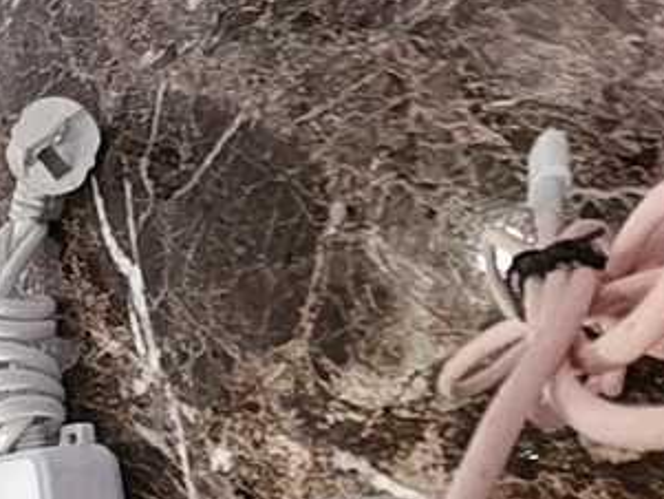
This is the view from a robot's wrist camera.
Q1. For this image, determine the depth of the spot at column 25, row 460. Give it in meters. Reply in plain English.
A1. In camera coordinates, the spot at column 25, row 460 has a depth of 0.209 metres.

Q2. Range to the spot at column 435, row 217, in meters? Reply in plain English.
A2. In camera coordinates, the spot at column 435, row 217 has a depth of 0.162 metres.

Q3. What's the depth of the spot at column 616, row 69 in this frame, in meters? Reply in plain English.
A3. The spot at column 616, row 69 lies at roughly 0.137 metres from the camera.

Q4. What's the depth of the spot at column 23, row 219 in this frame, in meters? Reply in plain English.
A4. From the lens, the spot at column 23, row 219 is about 0.260 metres away.

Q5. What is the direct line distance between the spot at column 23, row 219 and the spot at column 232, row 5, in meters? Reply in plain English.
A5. A straight line from the spot at column 23, row 219 to the spot at column 232, row 5 would be 0.112 metres long.

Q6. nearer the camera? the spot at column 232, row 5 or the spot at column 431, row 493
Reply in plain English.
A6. Comparing how far the spot at column 232, row 5 and the spot at column 431, row 493 are from the camera, the nearer is the spot at column 431, row 493.

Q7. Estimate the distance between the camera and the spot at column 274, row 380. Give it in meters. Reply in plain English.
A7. The distance between the camera and the spot at column 274, row 380 comes out to 0.188 metres.

